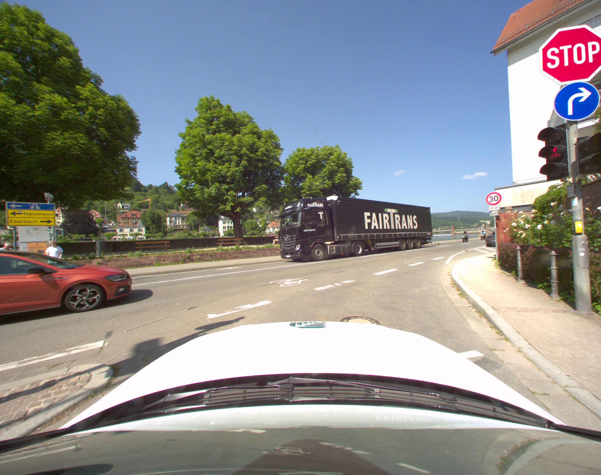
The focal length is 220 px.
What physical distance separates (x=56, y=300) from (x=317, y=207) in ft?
37.2

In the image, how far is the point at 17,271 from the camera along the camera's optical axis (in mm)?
4471

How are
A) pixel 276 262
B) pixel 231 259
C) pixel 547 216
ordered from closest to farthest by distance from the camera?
pixel 547 216 < pixel 276 262 < pixel 231 259

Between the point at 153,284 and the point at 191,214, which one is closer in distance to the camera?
the point at 153,284

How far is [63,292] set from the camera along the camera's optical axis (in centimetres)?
490

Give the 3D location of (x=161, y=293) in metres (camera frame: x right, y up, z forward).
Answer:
(-4.09, -1.63, 6.44)

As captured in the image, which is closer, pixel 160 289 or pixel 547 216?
pixel 160 289

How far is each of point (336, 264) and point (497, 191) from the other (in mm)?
7760

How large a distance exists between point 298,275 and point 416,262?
6.14 metres

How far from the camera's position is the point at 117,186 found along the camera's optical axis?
50.0 feet

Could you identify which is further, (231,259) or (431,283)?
(231,259)

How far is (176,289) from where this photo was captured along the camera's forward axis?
22.4ft

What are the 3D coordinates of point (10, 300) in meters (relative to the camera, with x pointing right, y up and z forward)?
(-5.79, -1.25, 4.42)

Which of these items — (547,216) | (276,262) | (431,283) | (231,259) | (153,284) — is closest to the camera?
(431,283)

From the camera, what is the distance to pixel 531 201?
9.61m

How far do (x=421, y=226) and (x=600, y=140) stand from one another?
62.9 feet

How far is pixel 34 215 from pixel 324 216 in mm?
14665

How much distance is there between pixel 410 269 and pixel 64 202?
2595cm

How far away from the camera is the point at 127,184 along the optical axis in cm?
1543

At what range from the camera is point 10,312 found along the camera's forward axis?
4416 millimetres

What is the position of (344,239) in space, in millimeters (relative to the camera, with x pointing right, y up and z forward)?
(2628, -216, 14884)

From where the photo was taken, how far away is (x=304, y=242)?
13077 mm

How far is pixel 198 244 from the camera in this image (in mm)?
24141
